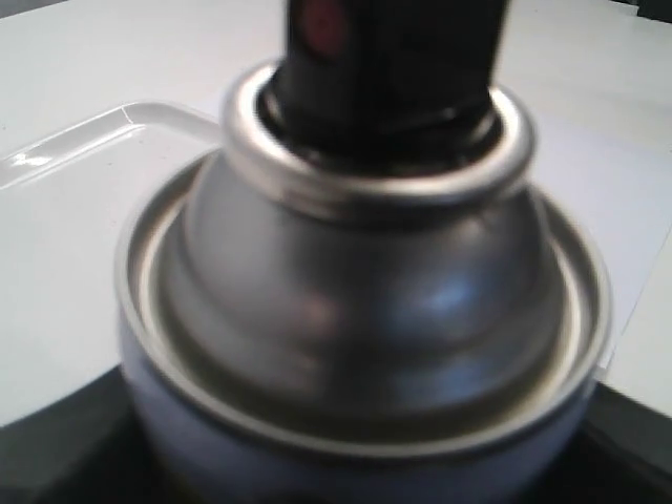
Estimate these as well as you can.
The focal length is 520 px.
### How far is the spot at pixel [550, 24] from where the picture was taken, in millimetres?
564 millimetres

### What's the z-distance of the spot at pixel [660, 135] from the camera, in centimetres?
37.7 centimetres

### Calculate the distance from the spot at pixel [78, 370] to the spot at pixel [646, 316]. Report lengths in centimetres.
24.5 centimetres

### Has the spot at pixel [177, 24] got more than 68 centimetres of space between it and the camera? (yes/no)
no

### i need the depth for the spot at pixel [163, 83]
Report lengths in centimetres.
39.5 centimetres

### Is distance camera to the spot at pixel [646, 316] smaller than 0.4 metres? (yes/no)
yes

